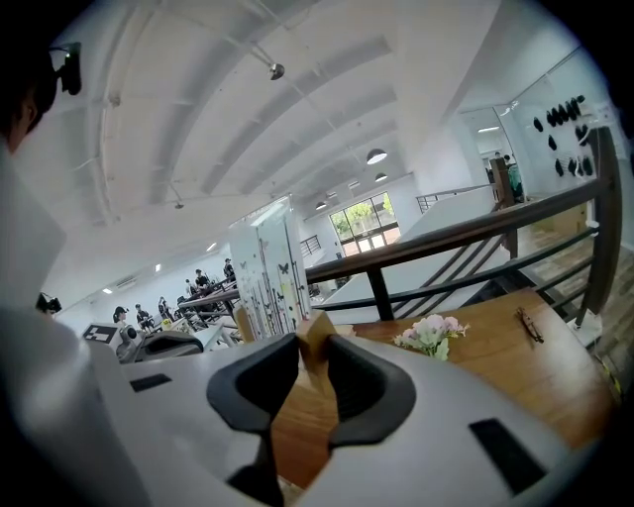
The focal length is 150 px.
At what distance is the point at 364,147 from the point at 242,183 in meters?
4.14

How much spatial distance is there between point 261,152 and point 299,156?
117.9 centimetres

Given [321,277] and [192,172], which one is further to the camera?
[192,172]

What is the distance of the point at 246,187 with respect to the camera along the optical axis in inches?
176.51

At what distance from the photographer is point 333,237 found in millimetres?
6454

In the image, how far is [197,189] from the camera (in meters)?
3.33

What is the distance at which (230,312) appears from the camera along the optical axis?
50.92 inches

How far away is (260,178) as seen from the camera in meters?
4.34

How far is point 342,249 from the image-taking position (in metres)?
6.56

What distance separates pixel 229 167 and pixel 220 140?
873mm

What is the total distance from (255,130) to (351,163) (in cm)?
381.3

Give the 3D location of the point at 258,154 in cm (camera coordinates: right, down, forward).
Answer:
(-150.1, -263.0, 327.3)

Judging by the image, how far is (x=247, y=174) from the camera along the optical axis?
3876mm

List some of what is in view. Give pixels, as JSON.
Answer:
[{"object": "card stand", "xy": [264, 276]}, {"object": "counter", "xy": [515, 367]}]

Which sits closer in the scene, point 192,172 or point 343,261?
point 343,261

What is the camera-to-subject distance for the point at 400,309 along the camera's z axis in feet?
6.52

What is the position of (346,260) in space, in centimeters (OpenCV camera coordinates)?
(12.4, 1.5, 62.5)

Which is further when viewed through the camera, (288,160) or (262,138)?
(288,160)
